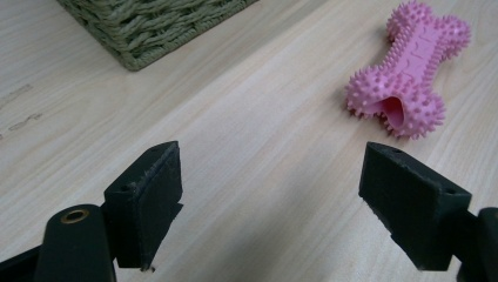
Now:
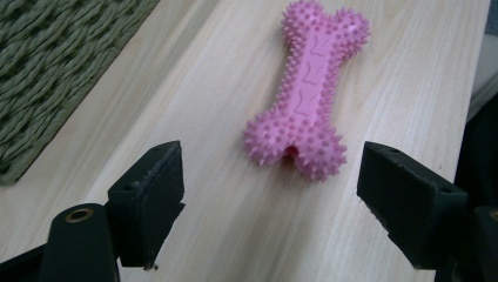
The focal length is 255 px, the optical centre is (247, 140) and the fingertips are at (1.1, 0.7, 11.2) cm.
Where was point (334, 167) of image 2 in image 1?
[432, 123]
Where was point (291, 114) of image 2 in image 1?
[399, 72]
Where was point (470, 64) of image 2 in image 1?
out of view
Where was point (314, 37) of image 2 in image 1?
[423, 27]
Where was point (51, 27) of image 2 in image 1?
out of view
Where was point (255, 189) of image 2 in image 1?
[343, 135]
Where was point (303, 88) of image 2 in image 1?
[410, 58]
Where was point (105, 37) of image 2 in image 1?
out of view
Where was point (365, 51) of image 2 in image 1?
[456, 62]
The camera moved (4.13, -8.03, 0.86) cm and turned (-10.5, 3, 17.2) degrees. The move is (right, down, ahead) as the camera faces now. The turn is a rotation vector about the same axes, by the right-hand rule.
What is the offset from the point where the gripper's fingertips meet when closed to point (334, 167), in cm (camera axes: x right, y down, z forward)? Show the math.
Match in image 1: (432, 123)
Lens distortion: small
With the camera's turn undone = (432, 123) rotated by (10.5, -3, -17.2) degrees = (401, 24)
Disparity in y = 24 - 167 = -143 px
Pixels from centre = 24 - 140 = -116 px
Depth = (focal length · move down - pixels from centre · move ahead) / disparity = (255 · (-8.03) - (-116) · 0.86) / (-143) = (-2047.65 - (-99.76)) / (-143) = -1947.89 / (-143) = 13.6 cm
Right of the camera = (x - centre x) · depth / focal length = (334 - 247) · 13.6 / 255 = 4.6 cm
Down from the camera = (y - centre y) · depth / focal length = (167 - 140) · 13.6 / 255 = 1.4 cm
Offset = (right, down, depth) - fingertips = (4.6, 1.4, 13.6) - (1.1, 0.7, 11.2) = (3.5, 0.7, 2.4) cm
If I closed now, would that point be between the fingertips? no
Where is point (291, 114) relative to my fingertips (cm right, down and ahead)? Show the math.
Match in image 1: (399, 72)
Lens distortion: small
With the camera's turn undone = (399, 72) rotated by (10.5, -3, -17.2) degrees = (358, -22)
Disparity in y = -22 - 114 = -136 px
Pixels from centre = -22 - 140 = -162 px
Depth = (focal length · move down - pixels from centre · move ahead) / disparity = (255 · (-8.03) - (-162) · 0.86) / (-136) = (-2047.65 - (-139.32)) / (-136) = -1908.33 / (-136) = 14.0 cm
Right of the camera = (x - centre x) · depth / focal length = (291 - 247) · 14.0 / 255 = 2.4 cm
Down from the camera = (y - centre y) · depth / focal length = (114 - 140) · 14.0 / 255 = -1.4 cm
Offset = (right, down, depth) - fingertips = (2.4, -1.4, 14.0) - (1.1, 0.7, 11.2) = (1.3, -2.1, 2.8) cm
If I closed now, would that point be between the fingertips? no
